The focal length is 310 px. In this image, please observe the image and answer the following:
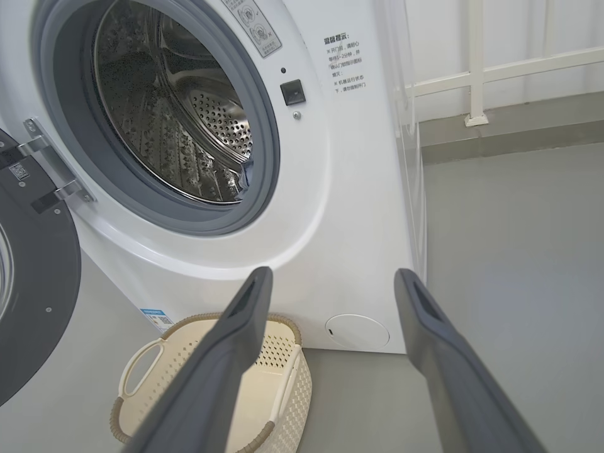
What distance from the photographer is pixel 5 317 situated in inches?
16.31

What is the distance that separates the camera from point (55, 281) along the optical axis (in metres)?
0.461

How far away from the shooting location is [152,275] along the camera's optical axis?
22.14 inches

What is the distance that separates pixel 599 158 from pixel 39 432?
149.7 centimetres

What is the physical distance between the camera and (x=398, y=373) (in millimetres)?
489

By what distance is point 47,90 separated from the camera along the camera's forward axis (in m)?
0.392

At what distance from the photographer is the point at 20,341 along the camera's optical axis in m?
0.429

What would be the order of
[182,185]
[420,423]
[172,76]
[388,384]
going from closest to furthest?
[420,423] → [388,384] → [182,185] → [172,76]

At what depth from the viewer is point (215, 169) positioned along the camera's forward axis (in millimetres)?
716

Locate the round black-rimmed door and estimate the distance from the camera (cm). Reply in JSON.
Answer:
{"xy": [48, 264], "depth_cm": 45.2}

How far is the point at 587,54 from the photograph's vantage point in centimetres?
79.7

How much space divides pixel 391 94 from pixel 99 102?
0.419 metres

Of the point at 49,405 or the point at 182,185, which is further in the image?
the point at 49,405

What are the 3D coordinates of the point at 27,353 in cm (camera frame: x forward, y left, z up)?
(43.8, 37.8, -17.6)

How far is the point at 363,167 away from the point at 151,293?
0.491m

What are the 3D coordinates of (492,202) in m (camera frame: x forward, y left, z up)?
(0.773, -0.498, 0.061)

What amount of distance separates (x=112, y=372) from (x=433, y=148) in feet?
3.518

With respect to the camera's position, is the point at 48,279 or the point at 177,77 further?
the point at 177,77
